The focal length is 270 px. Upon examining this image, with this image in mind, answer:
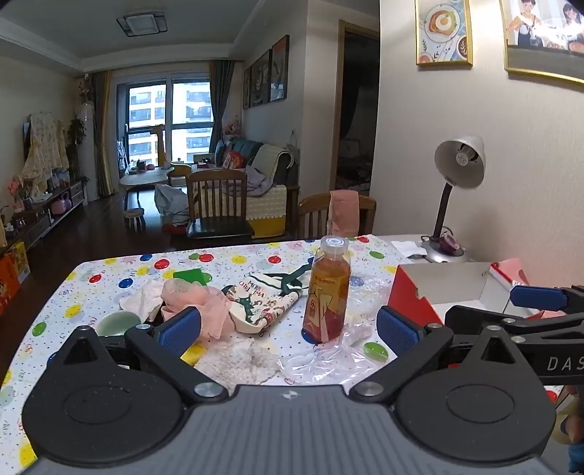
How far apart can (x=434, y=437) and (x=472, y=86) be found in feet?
3.47

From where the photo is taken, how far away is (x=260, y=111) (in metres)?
3.17

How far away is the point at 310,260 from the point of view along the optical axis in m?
0.73

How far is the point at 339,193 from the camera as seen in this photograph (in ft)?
4.22

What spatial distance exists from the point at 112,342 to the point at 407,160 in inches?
48.41

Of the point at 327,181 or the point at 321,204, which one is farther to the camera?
the point at 327,181

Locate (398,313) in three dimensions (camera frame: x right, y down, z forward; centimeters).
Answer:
(5.2, 3.4, 11.9)

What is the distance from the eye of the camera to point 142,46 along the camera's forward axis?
2868 millimetres

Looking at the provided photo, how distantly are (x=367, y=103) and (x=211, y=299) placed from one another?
4.05m

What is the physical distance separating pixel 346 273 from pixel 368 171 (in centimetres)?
340.5

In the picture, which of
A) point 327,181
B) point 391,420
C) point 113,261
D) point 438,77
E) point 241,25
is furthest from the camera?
point 241,25

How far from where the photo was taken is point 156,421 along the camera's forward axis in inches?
1.68

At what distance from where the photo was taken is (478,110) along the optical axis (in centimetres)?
68.4

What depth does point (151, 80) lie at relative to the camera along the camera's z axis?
368.5 centimetres

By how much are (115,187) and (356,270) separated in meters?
4.79

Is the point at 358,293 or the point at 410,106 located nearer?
the point at 358,293

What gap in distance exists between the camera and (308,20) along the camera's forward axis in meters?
1.69

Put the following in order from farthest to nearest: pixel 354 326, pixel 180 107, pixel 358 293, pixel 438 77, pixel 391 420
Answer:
pixel 180 107, pixel 438 77, pixel 358 293, pixel 354 326, pixel 391 420

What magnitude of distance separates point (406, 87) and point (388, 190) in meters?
0.50

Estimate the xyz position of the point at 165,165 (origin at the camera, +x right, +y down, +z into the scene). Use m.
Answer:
(-2.011, -1.255, 4.012)

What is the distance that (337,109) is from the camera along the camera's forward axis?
82.96 inches

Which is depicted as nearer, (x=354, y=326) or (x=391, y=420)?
(x=391, y=420)

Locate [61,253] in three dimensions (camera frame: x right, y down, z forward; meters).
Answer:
(-2.350, 0.113, 2.088)
